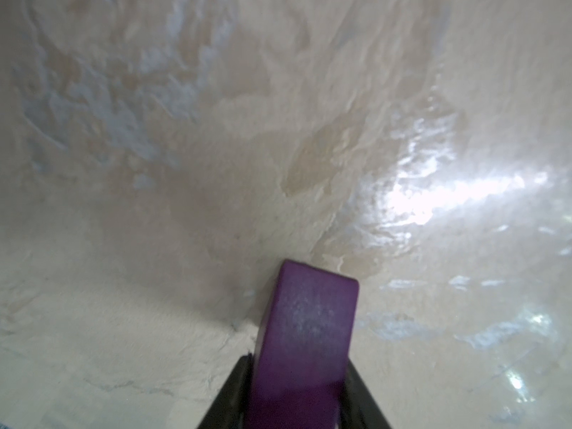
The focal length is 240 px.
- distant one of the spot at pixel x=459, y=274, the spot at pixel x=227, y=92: the spot at pixel x=459, y=274
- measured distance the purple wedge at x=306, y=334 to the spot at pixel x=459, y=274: 2 in
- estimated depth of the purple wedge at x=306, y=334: 3 in
